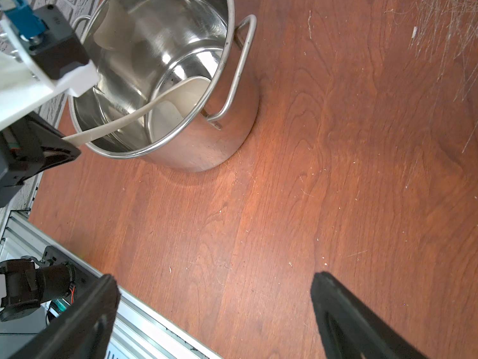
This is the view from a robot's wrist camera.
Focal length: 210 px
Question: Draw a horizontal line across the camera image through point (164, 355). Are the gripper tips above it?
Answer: Yes.

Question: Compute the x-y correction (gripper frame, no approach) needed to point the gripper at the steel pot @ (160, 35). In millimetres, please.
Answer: Shift 109mm left and 109mm up.

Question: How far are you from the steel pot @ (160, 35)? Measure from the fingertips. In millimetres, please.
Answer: I estimate 420mm.

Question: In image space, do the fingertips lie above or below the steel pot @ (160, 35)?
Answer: In the photo, the fingertips are below the steel pot @ (160, 35).

